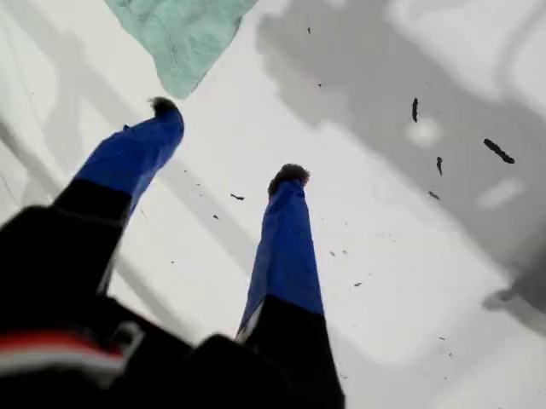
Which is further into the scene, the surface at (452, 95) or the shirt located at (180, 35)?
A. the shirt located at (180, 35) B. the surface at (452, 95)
A.
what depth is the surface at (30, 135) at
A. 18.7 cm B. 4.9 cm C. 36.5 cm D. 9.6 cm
C.
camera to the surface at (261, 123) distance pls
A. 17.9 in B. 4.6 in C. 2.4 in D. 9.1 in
D.
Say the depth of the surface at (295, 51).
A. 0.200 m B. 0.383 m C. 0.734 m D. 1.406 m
A.
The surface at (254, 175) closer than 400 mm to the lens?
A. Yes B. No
A.
